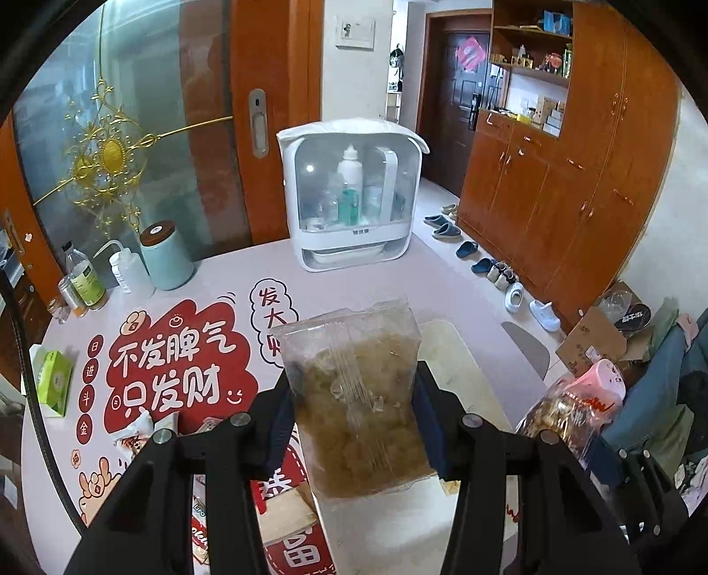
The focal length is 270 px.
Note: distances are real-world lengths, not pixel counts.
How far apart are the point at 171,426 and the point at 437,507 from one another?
37.7 centimetres

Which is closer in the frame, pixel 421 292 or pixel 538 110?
pixel 421 292

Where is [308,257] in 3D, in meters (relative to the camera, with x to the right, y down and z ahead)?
(-0.089, -0.086, 0.547)

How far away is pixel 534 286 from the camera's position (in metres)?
1.591

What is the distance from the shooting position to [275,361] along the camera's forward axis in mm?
426

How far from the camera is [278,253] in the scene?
62.6 centimetres

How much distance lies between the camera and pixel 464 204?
2.021 meters

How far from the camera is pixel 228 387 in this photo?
0.385 meters

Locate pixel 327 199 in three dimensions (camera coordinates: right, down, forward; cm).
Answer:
(-4.7, -18.9, 48.5)

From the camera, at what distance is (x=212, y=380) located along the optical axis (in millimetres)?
390

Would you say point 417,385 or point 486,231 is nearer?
point 417,385

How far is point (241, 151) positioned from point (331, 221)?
268mm

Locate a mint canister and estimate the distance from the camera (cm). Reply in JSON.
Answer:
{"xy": [167, 255], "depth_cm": 47.4}

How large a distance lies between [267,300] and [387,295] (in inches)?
9.46

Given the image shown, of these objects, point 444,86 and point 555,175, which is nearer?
point 555,175

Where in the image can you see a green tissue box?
(55,380)

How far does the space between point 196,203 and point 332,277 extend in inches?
15.44

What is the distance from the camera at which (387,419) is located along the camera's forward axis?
10.0 centimetres

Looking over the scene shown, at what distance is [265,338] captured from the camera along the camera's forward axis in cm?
45.6

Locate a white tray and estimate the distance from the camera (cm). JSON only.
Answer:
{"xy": [446, 354], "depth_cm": 39.9}
